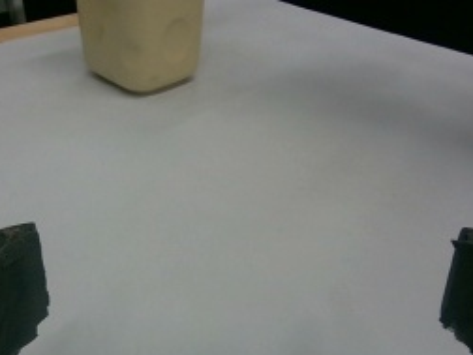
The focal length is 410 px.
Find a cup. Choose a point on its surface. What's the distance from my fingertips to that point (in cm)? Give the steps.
Where the fingertips would meet: at (239, 252), depth ≈ 11.4 cm
Cup: at (139, 42), depth ≈ 30.6 cm
Ahead = object depth - fingertip depth = 30.6 - 11.4 = 19.2 cm
Right of the fingertips ≈ -5.9 cm
Down from the fingertips ≈ -14.6 cm
Distance = √(ahead² + right² + down²) = √(19.2² + (-5.9)² + (-14.6)²) = 24.8 cm
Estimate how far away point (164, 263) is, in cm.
20.4
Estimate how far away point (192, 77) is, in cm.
37.5
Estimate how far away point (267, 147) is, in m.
0.294
